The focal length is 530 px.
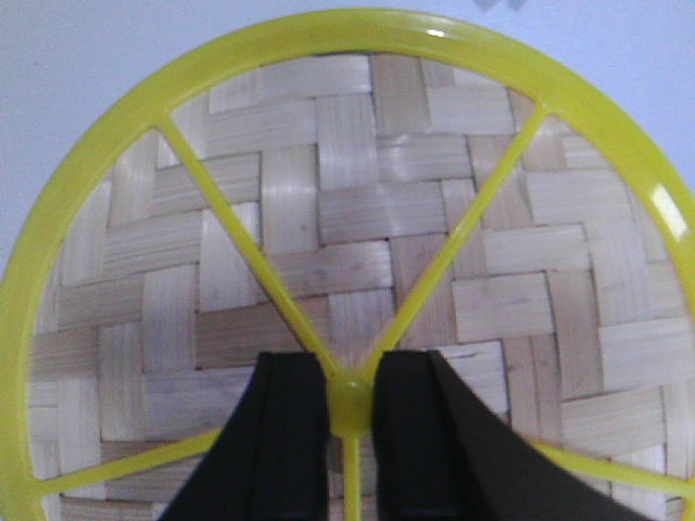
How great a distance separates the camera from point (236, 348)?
138 mm

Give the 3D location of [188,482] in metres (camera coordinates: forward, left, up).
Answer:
(0.075, 0.022, -0.033)

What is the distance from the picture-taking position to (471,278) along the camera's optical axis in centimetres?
14.3

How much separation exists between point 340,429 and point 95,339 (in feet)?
0.240

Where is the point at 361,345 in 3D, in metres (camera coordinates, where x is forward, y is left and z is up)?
(0.134, -0.004, -0.025)

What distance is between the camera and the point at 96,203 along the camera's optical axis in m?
0.157

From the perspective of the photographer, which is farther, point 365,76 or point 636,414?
point 365,76

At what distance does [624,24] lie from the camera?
36.1cm

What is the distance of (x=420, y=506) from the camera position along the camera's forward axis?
0.252 feet

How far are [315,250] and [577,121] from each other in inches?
3.46

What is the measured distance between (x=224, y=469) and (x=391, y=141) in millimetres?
102

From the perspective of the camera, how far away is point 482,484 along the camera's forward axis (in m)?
0.072

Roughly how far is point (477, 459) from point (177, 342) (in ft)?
0.292

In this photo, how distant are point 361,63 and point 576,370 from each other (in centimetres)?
10.5

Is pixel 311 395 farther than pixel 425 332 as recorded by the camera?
No

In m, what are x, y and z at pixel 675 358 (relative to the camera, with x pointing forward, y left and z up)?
(0.144, -0.088, -0.030)

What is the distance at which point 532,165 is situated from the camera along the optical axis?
0.509 ft

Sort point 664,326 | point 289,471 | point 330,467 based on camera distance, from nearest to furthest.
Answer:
1. point 289,471
2. point 330,467
3. point 664,326

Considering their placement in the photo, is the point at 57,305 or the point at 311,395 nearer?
the point at 311,395

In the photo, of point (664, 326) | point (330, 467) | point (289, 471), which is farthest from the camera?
point (664, 326)

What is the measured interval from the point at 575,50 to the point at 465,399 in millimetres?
341

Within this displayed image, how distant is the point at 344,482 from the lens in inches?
4.85

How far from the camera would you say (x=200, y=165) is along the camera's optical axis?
15.5 centimetres
